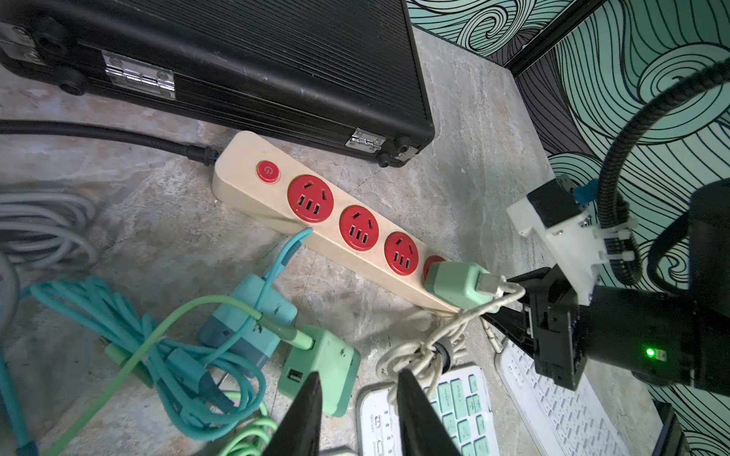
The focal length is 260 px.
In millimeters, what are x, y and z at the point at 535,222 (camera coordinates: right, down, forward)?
(143, -8, 207)

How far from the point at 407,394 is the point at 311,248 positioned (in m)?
0.15

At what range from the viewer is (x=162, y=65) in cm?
15.0

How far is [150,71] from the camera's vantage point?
15.2 cm

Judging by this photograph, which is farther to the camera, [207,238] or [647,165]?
[647,165]

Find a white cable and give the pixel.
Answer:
[418, 351]

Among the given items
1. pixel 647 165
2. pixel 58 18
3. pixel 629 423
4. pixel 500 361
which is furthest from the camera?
pixel 647 165

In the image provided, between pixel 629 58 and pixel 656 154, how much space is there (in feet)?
0.59

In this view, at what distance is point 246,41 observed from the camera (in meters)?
0.17

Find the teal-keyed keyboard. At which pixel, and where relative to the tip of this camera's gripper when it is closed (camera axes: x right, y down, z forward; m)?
(457,399), offset (0.091, 0.095, 0.143)

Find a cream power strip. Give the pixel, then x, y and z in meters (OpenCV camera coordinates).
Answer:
(316, 221), at (-0.033, -0.008, 0.192)

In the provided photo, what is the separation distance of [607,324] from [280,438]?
235mm

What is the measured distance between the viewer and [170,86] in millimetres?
162

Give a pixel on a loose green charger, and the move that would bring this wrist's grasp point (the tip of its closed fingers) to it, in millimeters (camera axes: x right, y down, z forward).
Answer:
[327,367], offset (-20, 27, 63)

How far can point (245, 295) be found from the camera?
0.515 feet

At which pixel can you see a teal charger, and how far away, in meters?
(262, 341), 0.153 meters

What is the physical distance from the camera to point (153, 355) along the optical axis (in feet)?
0.41

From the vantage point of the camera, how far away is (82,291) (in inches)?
5.01

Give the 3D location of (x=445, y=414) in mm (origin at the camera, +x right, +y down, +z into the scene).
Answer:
(77, 152, 228)

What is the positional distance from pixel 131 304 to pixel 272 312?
0.07 meters

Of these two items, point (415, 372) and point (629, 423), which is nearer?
point (415, 372)

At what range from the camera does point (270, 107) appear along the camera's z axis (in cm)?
18.9
